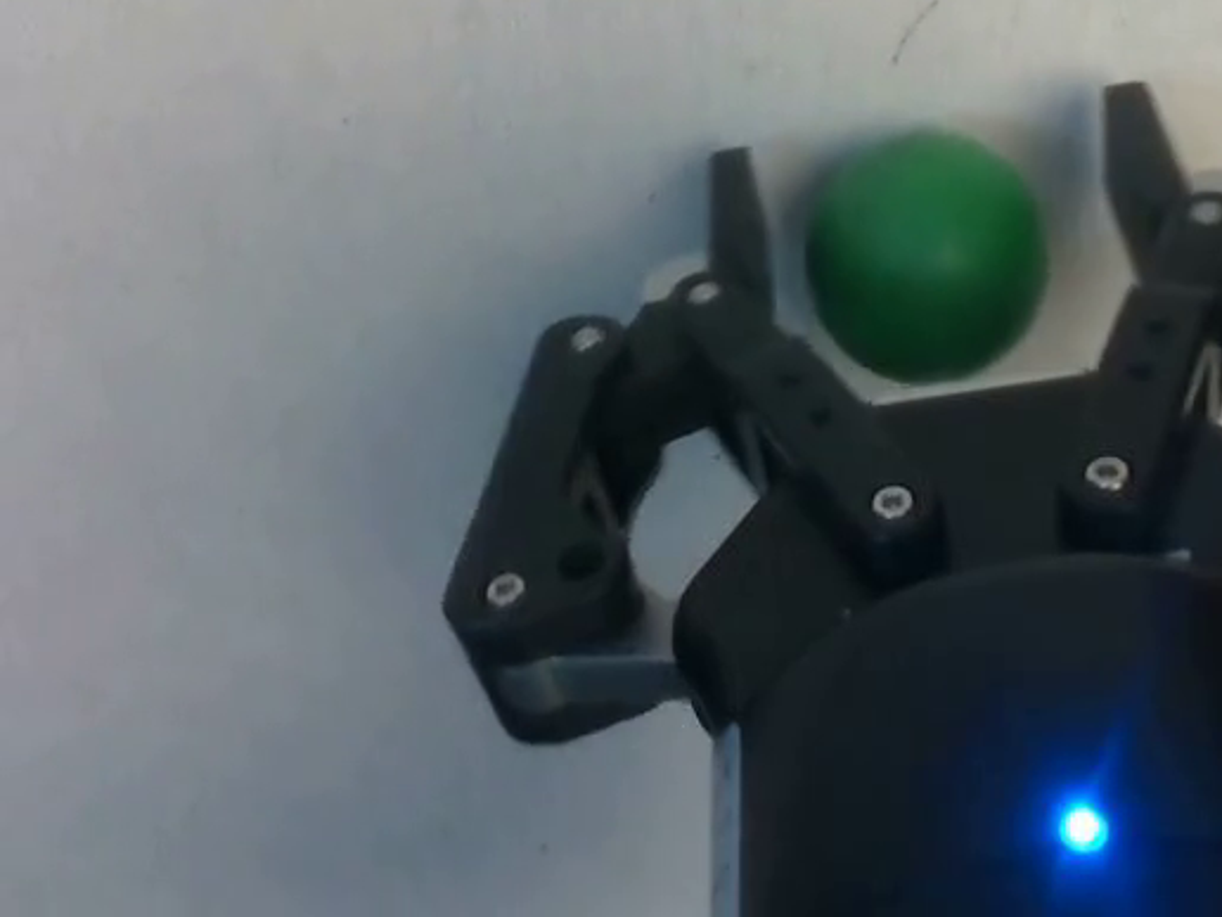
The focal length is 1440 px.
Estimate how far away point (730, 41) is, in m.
0.253
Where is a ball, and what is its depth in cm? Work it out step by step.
Pixel: (927, 254)
Opposite edges: (806, 267), (1047, 248)
Span in pixels = √((1047 − 806)² + (267 − 248)²) = 242 px
True span ≈ 4.2 cm
Depth = focal length × true span ÷ span in pixels = 1440 × 4.2 ÷ 242 = 25.0 cm
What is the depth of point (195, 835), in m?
0.378
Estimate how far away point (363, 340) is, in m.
0.289
